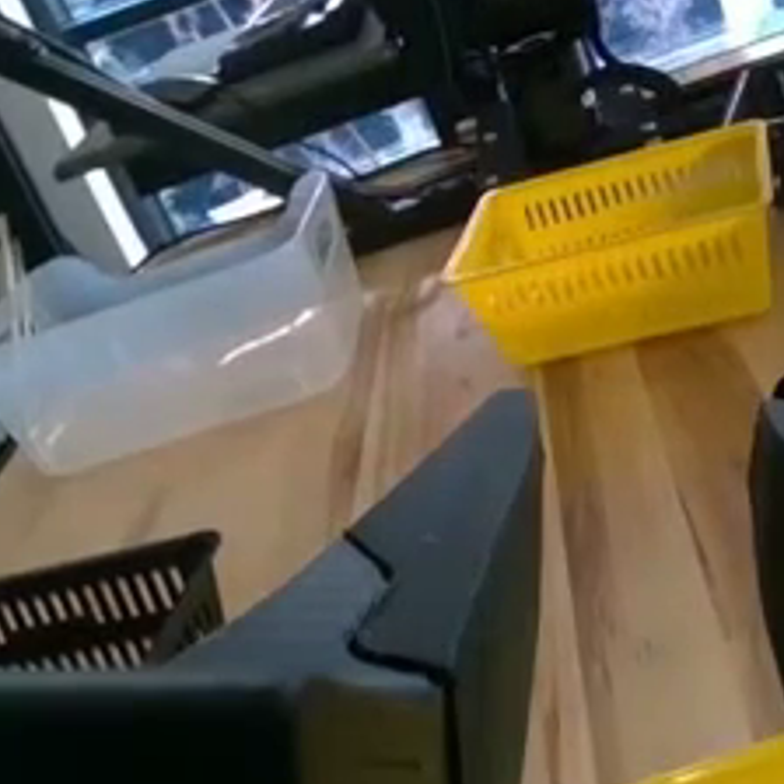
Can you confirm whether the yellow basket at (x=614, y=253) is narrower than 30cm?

Yes

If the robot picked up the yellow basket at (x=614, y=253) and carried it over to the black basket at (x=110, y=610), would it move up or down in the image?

down

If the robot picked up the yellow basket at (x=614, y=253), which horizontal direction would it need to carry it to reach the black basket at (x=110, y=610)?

left

